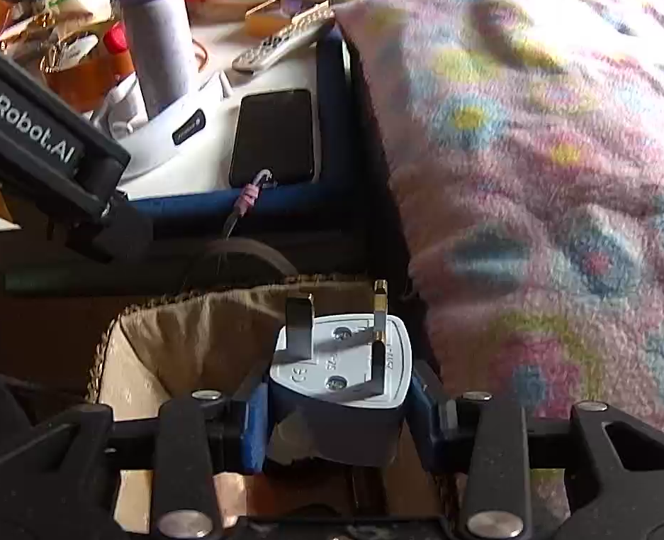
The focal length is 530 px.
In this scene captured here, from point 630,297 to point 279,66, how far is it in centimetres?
50.2

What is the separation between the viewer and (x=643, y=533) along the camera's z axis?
50 millimetres

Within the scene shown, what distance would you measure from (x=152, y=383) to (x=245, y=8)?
0.59 meters

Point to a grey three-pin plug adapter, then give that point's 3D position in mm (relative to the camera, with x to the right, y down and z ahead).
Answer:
(339, 379), at (2, 24, 117)

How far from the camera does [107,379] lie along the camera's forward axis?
0.29m

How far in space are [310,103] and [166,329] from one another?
0.29 metres

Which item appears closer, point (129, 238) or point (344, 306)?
point (129, 238)

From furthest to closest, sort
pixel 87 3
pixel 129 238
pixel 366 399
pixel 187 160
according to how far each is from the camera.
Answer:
1. pixel 87 3
2. pixel 187 160
3. pixel 129 238
4. pixel 366 399

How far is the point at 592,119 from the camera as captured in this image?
1.009ft

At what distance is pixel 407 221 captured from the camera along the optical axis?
33.0 centimetres

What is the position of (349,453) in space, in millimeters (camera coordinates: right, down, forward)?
(4, 42, 117)

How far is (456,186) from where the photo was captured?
307 millimetres

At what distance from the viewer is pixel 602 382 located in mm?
198

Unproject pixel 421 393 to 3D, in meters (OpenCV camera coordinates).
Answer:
(0.019, 0.026, 0.109)

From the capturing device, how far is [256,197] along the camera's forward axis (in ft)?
1.38

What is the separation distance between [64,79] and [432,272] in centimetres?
50.6

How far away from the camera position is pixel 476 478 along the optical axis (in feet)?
0.22

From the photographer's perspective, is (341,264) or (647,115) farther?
(341,264)
